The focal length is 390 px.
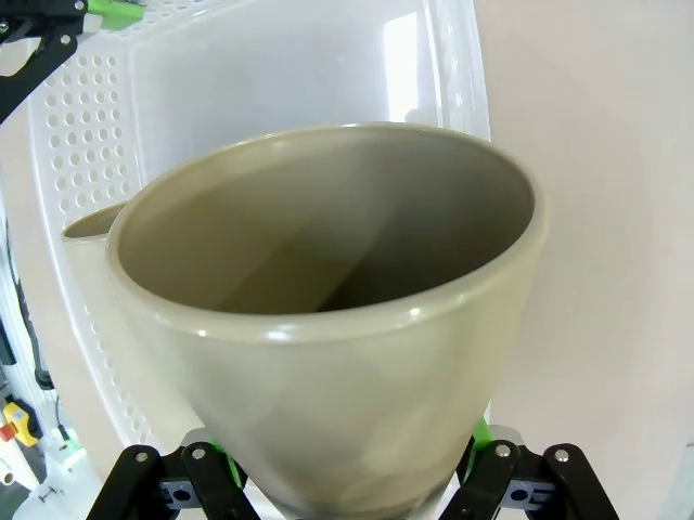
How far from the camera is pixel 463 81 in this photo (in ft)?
0.578

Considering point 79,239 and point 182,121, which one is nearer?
point 79,239

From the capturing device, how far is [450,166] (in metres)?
0.099

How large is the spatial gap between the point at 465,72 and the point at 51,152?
22.1 centimetres

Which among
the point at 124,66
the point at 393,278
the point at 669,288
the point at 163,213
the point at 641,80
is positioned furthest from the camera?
the point at 124,66

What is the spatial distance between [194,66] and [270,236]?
6.33 inches

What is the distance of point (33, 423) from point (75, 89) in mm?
821

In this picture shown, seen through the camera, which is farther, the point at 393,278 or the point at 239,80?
the point at 239,80

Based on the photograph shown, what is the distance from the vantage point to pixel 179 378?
6.2cm

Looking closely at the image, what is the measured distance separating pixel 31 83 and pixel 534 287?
0.254 meters

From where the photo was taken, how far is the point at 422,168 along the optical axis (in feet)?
0.343

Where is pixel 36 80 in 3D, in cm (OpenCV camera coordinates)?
(-12.1, -7.5, 10.4)

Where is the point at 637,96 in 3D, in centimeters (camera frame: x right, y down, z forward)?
(15.3, -9.5, 15.4)

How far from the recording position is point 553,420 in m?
0.214

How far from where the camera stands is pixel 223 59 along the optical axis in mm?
200

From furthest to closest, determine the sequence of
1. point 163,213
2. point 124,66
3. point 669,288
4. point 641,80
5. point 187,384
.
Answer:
point 124,66 → point 669,288 → point 641,80 → point 163,213 → point 187,384

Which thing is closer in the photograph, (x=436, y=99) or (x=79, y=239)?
(x=79, y=239)

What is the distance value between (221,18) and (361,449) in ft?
0.777

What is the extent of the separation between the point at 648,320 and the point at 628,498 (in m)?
0.159

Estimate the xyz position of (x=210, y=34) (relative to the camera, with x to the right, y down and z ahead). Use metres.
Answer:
(-0.082, -0.145, 0.197)

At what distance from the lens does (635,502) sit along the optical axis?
21.5 centimetres

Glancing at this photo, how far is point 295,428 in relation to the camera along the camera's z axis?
0.200ft

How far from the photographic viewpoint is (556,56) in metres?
0.160
